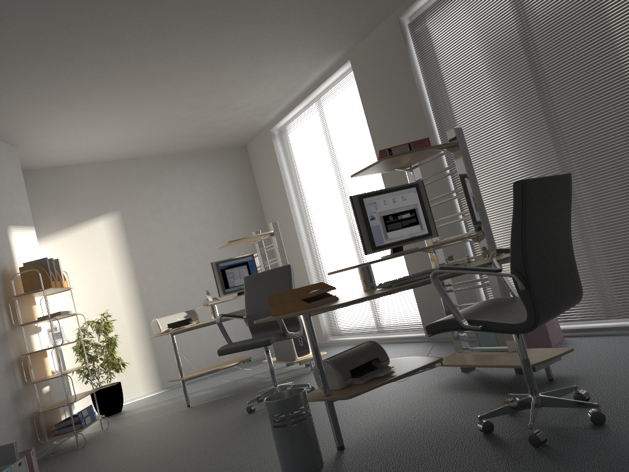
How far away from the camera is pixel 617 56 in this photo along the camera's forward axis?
3381 mm

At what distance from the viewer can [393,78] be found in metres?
5.04

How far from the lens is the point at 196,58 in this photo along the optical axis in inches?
188

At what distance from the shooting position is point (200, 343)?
7072mm

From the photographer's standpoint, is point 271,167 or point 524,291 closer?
point 524,291

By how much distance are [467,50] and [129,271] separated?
4731 millimetres

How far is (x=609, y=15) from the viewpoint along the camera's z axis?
339 centimetres

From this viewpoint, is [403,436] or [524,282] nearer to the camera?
[524,282]

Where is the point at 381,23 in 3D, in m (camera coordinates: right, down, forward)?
(0.62, -1.96, 5.03)

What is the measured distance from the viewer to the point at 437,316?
16.8 feet

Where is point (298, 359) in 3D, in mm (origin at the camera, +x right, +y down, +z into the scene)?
(-155, 1224, 5388)

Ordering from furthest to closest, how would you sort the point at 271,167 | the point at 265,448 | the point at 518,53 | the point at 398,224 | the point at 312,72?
1. the point at 271,167
2. the point at 312,72
3. the point at 518,53
4. the point at 398,224
5. the point at 265,448

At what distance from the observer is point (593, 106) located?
3571 millimetres

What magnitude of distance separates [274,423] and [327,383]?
364 mm

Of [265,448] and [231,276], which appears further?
[231,276]

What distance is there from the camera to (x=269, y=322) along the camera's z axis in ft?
15.0

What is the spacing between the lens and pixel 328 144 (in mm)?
6308

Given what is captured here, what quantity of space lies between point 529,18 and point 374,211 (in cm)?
186

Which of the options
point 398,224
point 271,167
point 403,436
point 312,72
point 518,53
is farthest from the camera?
point 271,167

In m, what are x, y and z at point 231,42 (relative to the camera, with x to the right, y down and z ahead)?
(-0.71, -1.65, 4.64)

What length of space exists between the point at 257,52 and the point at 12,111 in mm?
2240

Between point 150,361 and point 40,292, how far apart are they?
2.19 meters

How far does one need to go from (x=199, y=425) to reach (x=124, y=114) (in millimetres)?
3219
